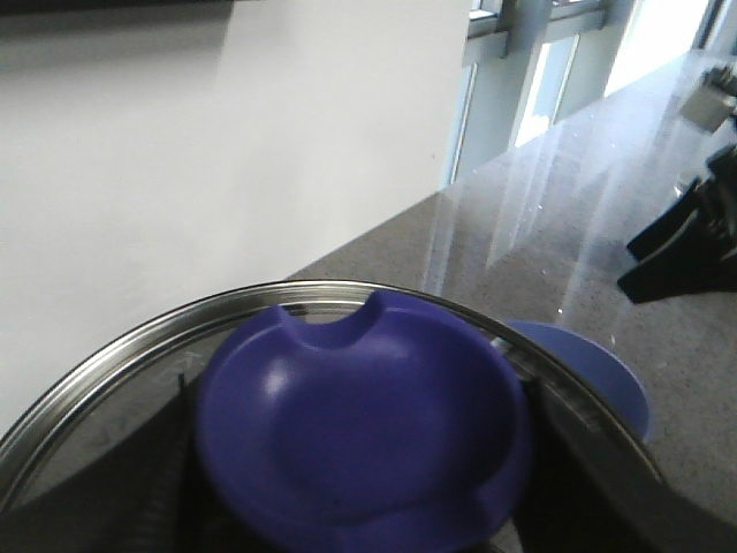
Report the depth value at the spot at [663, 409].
Around 0.497 m.

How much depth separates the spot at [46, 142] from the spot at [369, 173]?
Around 0.310 m.

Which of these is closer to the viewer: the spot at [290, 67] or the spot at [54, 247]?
The spot at [54, 247].

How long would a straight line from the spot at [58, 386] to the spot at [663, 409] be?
Around 0.490 m.

